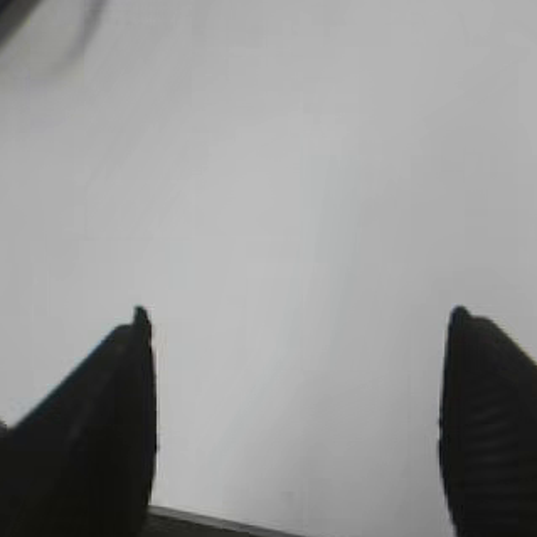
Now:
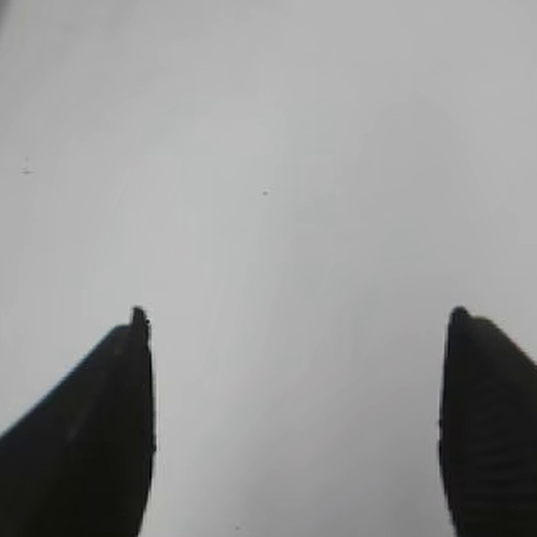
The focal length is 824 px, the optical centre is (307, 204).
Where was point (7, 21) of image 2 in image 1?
[101, 25]
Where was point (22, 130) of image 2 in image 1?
[111, 125]
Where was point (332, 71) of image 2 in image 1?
[395, 84]
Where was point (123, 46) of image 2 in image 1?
[204, 52]
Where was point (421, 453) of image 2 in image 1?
hidden
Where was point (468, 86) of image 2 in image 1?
[523, 104]
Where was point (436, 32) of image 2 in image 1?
[496, 52]
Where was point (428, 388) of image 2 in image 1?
hidden
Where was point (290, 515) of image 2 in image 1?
[333, 486]
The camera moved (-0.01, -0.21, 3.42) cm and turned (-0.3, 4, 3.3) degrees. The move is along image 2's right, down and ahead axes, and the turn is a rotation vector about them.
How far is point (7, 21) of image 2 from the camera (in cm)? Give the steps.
Match in image 1: (101, 25)
Lens distortion: small
With the camera's turn undone = (101, 25) rotated by (0.3, -4, -3.3) degrees = (28, 31)
Disparity in x = 28 − 7 = 21 px
Pixels from centre = 28 − 307 = -279 px
Depth = (focal length × move right − pixels from centre × move ahead) / disparity = (824 × (-0.01) − (-279) × 3.42) / 21 = (-8.24 − (-954.18)) / 21 = 945.94 / 21 = 45.0 cm
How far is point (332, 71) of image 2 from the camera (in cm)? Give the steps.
Match in image 1: (395, 84)
Lens distortion: small
With the camera's turn undone = (395, 84) rotated by (0.3, -4, -3.3) degrees = (330, 77)
Disparity in y = 77 − 71 = 6 px, too small to triangulate
Depth by eye ≈ 45.2 cm
